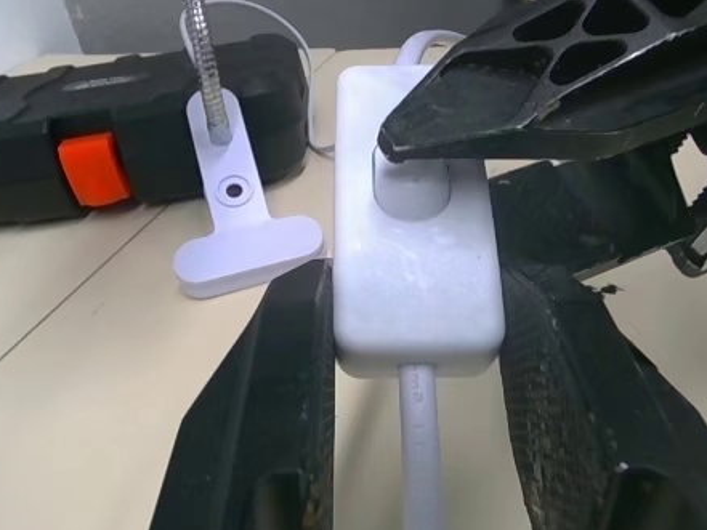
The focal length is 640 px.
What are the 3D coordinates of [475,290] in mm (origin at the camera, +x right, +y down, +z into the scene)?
(17, 3, 89)

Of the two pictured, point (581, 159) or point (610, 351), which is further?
point (581, 159)

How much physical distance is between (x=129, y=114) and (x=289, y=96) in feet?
0.34

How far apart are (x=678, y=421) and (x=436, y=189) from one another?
0.145 ft

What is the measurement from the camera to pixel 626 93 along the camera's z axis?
8.8 centimetres

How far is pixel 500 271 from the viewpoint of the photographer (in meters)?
0.09

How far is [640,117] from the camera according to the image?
0.09 m

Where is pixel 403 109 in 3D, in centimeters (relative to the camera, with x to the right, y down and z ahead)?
(0.8, -2.4, 9.6)

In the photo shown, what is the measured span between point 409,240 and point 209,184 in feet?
0.96

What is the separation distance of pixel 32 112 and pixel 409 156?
0.40 meters

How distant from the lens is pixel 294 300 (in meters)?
0.08

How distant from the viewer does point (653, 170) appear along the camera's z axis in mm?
142

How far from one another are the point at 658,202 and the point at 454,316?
8.1 centimetres

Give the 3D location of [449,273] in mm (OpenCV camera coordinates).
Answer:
(14, 1, 90)

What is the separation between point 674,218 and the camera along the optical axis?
5.63 inches

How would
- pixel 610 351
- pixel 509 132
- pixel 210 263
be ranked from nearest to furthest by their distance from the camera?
pixel 610 351 < pixel 509 132 < pixel 210 263

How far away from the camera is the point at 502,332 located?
8.8 cm

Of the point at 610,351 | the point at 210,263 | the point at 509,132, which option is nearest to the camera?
the point at 610,351

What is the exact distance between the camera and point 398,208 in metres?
0.09

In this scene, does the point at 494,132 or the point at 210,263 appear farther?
the point at 210,263

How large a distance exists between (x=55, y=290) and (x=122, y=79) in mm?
168

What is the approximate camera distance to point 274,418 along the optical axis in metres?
0.07
